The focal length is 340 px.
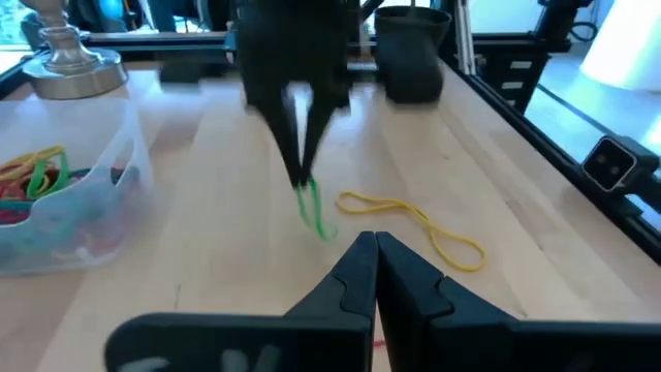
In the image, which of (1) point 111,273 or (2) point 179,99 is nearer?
(1) point 111,273

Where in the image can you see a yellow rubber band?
[411, 210]

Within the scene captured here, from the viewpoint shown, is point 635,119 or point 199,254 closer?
point 199,254

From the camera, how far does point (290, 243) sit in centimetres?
28.8

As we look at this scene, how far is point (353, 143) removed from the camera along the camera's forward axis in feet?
1.353

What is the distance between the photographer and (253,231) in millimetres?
298

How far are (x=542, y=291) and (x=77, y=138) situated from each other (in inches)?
20.08

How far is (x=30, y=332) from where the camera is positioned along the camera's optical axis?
0.223 m

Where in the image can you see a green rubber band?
(312,210)

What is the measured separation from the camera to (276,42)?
190 millimetres

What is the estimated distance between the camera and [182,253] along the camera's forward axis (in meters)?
0.276

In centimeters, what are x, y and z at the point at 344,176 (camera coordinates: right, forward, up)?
(1.2, 36.2, 1.5)

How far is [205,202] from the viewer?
32.5cm

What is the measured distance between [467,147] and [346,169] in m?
0.160

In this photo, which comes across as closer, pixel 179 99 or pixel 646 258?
pixel 646 258

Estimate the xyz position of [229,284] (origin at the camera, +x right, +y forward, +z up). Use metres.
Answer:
(-0.079, 0.255, -0.072)

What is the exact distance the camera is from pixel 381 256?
3.40 inches

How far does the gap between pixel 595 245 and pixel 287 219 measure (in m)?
0.278

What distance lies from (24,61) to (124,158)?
44.4 cm
